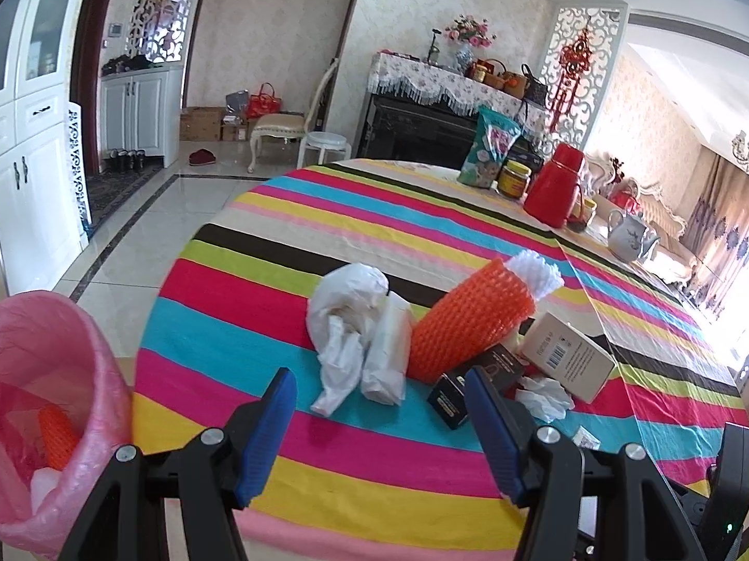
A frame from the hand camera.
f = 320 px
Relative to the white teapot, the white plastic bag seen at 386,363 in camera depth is closer.
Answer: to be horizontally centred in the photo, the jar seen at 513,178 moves left.
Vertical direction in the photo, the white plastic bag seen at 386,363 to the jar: up.
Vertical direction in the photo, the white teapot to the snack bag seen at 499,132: up.
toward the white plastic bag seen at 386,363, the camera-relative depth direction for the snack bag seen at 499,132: closer
